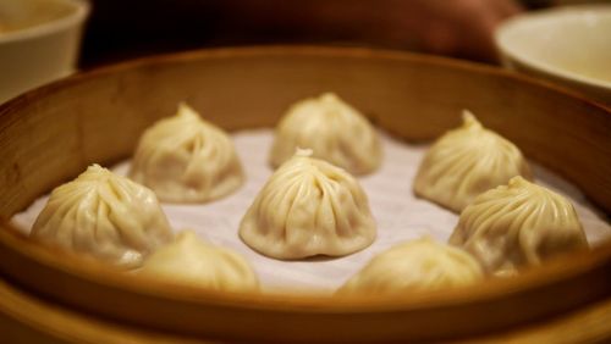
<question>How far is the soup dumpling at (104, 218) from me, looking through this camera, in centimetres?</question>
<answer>Roughly 37.4 centimetres.</answer>
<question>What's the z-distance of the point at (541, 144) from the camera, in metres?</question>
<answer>Close to 0.447 metres.</answer>
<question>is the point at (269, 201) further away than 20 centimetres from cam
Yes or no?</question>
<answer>Yes.</answer>
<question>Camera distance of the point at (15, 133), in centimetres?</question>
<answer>38.7 centimetres or so.</answer>
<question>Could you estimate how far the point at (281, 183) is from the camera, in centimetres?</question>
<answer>Somewhere near 39.5 centimetres.</answer>
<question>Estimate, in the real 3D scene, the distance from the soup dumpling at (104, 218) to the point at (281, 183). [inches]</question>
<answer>It comes to 2.7 inches.</answer>
